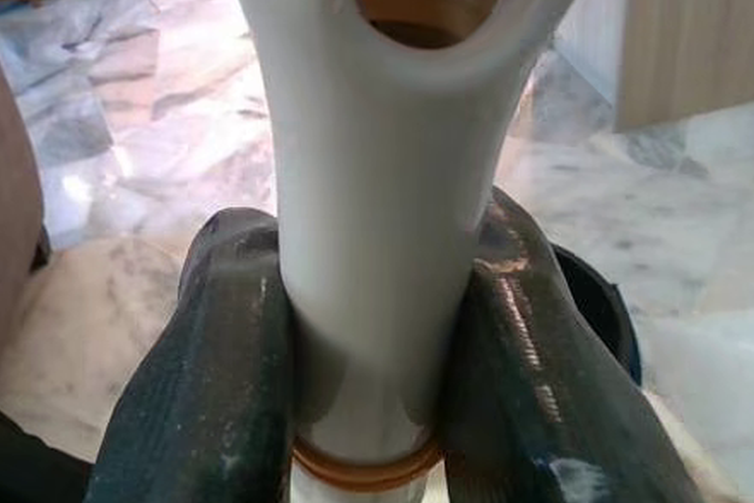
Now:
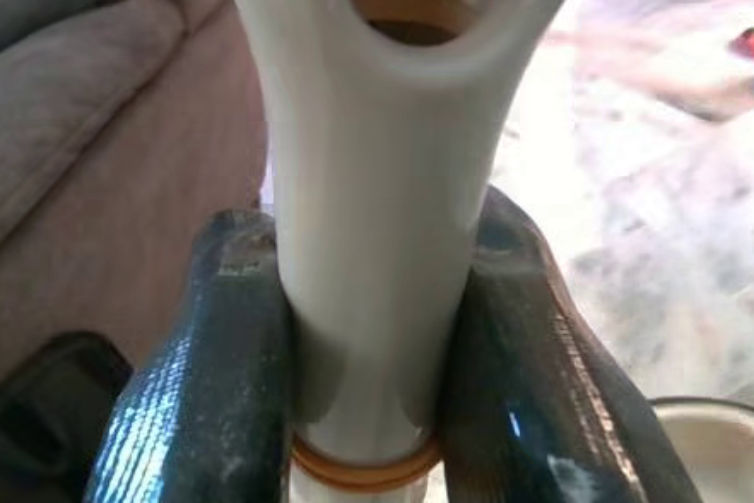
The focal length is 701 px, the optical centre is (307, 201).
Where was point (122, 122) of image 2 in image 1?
out of view
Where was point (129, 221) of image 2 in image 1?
out of view
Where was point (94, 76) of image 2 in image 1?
out of view
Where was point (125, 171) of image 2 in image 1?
out of view
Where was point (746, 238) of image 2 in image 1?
hidden
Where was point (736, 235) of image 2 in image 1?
hidden
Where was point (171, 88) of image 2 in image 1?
out of view
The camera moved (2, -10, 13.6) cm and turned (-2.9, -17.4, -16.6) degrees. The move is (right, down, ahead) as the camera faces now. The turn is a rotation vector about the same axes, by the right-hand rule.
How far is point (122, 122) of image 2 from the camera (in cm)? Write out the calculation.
In image 1: out of view, so can't triangulate
Depth ~ 83.0 cm
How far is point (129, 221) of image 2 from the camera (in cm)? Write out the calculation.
In image 1: out of view, so can't triangulate
Depth ~ 84.1 cm
